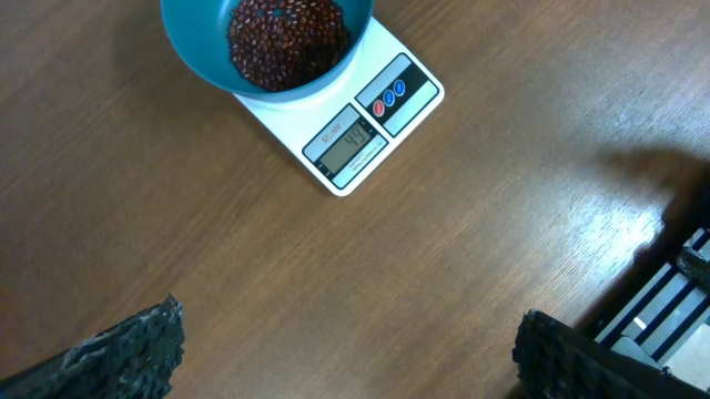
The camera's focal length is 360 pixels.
Is the robot's tool lined up with the scale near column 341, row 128, allowing 4 cm of error? Yes.
10 cm forward along the gripper axis — would that still leave it short of the scale? Yes.
